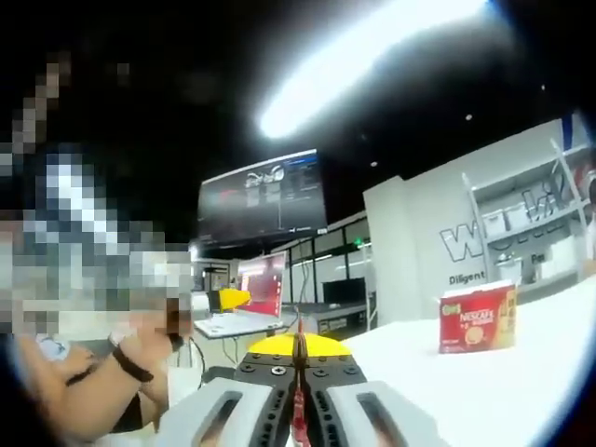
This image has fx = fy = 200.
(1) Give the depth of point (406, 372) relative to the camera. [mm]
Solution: 351
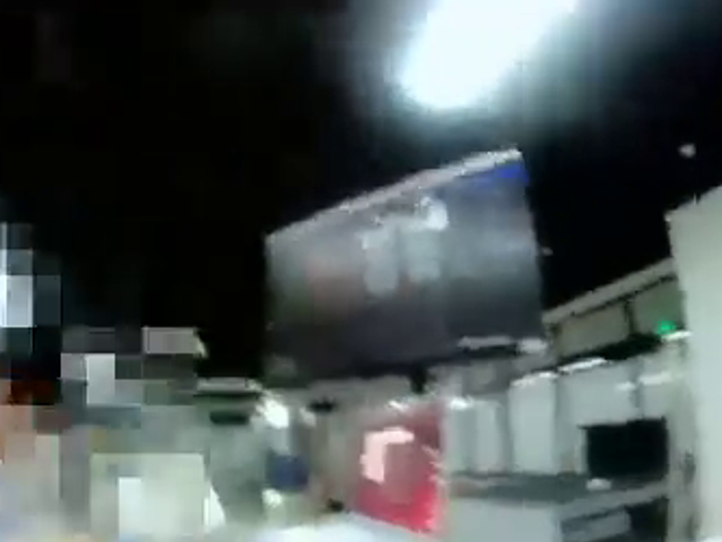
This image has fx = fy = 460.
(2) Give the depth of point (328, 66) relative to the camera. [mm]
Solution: 1929
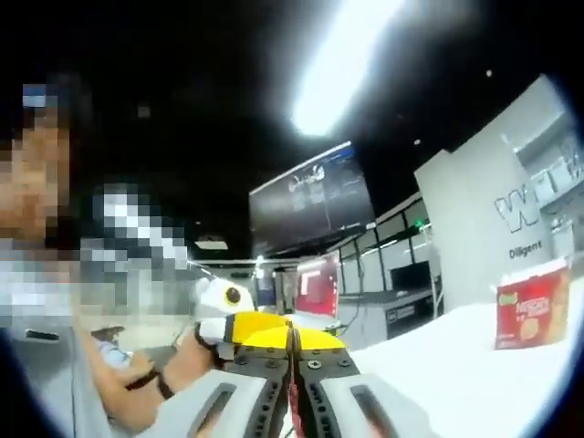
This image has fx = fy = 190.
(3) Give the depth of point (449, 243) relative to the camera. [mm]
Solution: 1950
